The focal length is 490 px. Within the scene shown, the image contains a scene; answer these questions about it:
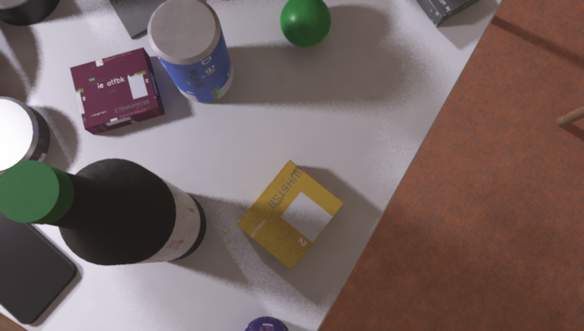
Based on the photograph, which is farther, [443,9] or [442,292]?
[442,292]

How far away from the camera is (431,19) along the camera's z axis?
0.573m

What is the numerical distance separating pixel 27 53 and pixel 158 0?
0.528 feet

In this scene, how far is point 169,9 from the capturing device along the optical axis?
0.444 metres

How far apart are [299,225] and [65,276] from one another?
250mm

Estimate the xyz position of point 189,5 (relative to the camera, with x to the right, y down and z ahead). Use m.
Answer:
(-0.093, -0.145, 0.445)

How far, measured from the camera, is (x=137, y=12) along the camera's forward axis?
0.566 metres

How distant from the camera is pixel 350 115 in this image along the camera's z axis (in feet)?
1.822

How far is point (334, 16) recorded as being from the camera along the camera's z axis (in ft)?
1.889

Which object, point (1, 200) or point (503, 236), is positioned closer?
point (1, 200)

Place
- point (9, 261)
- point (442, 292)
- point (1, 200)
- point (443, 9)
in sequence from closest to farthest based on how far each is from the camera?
point (1, 200) < point (9, 261) < point (443, 9) < point (442, 292)

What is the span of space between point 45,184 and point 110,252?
0.331 feet

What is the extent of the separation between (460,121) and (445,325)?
56.1cm

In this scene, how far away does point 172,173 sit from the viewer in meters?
0.541

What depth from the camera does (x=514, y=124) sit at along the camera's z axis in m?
1.398

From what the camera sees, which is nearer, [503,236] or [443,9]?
[443,9]

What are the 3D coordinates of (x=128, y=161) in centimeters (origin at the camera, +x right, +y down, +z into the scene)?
(-11.7, -0.3, 35.2)

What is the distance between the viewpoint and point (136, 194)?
0.324 m

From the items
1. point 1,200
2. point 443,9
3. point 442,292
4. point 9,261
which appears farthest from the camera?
point 442,292

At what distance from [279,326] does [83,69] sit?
34.0 centimetres

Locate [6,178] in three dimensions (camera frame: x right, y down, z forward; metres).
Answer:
(-0.137, 0.006, 0.236)

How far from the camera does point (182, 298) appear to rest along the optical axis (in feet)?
1.700

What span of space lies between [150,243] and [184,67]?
0.177m
